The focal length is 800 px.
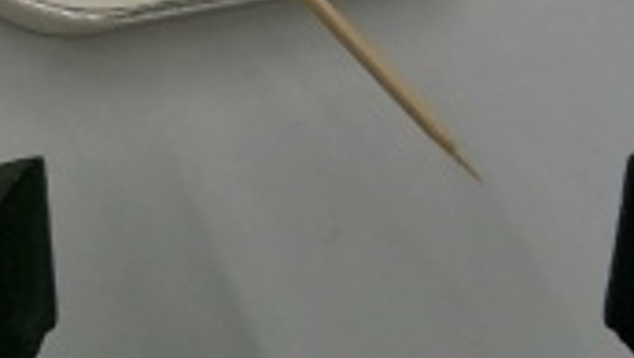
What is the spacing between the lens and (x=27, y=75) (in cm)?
14.9

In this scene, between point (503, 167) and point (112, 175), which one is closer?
point (112, 175)

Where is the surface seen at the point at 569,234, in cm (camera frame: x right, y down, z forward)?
(6.3, 1.4, 20.6)

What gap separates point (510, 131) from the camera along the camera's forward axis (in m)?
0.209

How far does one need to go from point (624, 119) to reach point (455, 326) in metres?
0.094

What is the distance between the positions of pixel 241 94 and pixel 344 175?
0.095 ft

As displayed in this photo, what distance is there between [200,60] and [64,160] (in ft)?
0.128

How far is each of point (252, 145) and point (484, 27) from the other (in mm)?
85

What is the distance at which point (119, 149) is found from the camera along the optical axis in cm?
15.4

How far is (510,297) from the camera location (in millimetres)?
188

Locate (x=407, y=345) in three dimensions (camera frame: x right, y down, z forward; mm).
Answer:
(18, 34, 170)

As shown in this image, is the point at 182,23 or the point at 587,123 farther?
the point at 587,123

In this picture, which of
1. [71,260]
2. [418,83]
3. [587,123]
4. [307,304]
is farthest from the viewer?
[587,123]

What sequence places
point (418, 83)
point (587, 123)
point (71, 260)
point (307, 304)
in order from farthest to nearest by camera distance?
point (587, 123)
point (418, 83)
point (307, 304)
point (71, 260)

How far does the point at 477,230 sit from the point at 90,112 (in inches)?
3.67

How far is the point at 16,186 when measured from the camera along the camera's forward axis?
0.273 ft

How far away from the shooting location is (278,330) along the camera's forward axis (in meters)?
0.156

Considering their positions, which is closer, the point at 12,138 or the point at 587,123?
the point at 12,138

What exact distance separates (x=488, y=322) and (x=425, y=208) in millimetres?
29

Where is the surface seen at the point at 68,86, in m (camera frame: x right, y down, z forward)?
(-0.049, -0.018, 0.153)

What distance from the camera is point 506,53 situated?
0.221m

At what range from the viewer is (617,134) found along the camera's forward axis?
230 mm

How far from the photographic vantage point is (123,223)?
0.487 feet
